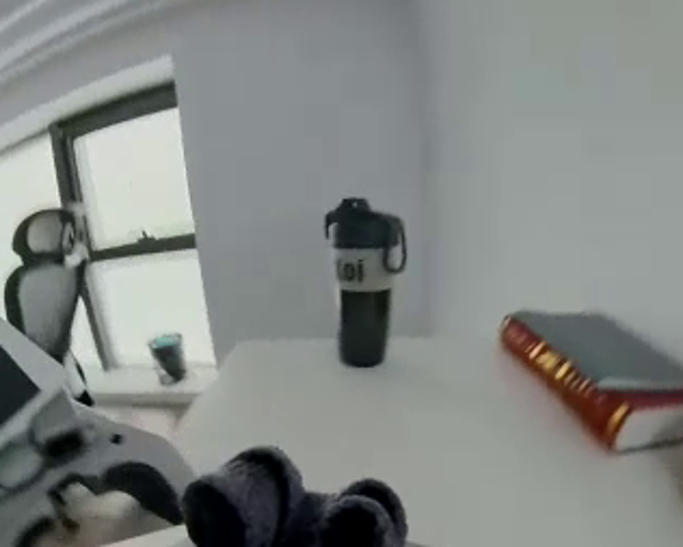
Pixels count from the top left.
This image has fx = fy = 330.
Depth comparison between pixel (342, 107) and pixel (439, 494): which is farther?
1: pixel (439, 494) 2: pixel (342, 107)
2: pixel (342, 107)

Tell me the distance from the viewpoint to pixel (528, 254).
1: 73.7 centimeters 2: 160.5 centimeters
1: 73.7 centimeters

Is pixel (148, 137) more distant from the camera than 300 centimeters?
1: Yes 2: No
2: No

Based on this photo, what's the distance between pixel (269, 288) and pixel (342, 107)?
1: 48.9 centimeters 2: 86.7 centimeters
2: 86.7 centimeters

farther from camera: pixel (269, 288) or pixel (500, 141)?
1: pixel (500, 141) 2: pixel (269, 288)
2: pixel (269, 288)

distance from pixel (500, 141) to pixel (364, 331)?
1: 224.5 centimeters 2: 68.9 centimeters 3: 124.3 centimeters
2: 68.9 centimeters

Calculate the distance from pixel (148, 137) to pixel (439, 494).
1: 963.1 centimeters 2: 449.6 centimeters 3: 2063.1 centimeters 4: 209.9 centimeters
4: 209.9 centimeters

